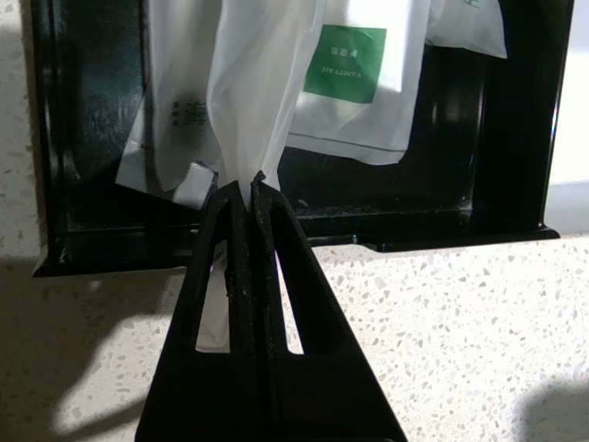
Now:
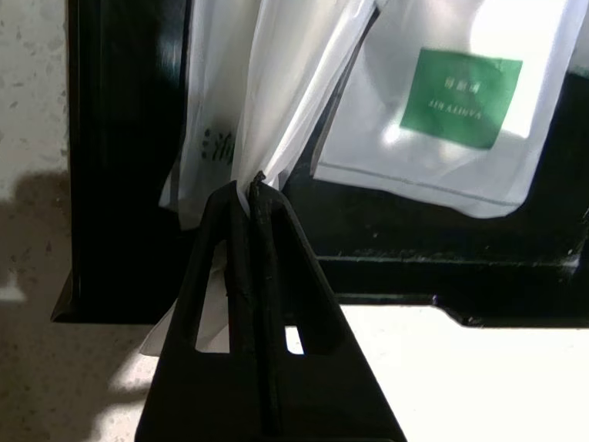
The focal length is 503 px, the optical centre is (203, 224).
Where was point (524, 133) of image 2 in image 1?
[397, 88]
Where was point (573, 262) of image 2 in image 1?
[468, 207]
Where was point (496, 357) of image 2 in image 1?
[424, 303]
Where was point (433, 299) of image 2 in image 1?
[354, 238]
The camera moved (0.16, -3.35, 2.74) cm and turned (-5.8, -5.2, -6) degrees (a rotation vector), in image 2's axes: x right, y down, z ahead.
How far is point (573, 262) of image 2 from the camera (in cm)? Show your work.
Same point in image 1: (468, 207)
Lens distortion: small
With the camera's turn undone = (468, 207) rotated by (5.8, 5.2, 6) degrees = (534, 186)
Disparity in y = 186 - 262 = -76 px
Pixels from centre = 186 - 224 = -38 px
Depth = (focal length * move down - pixels from centre * move ahead) / disparity = (503 * (-3.35) - (-38) * 2.74) / (-76) = (-1685.05 - (-104.12)) / (-76) = -1580.93 / (-76) = 20.8 cm
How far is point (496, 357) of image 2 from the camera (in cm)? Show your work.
Same point in image 1: (424, 303)
Lens distortion: small
With the camera's turn undone = (424, 303) rotated by (5.8, 5.2, 6) degrees = (470, 280)
Disparity in y = 280 - 357 = -77 px
Pixels from centre = 280 - 224 = 56 px
Depth = (focal length * move down - pixels from centre * move ahead) / disparity = (503 * (-3.35) - 56 * 2.74) / (-77) = (-1685.05 - 153.44) / (-77) = -1838.49 / (-77) = 23.9 cm
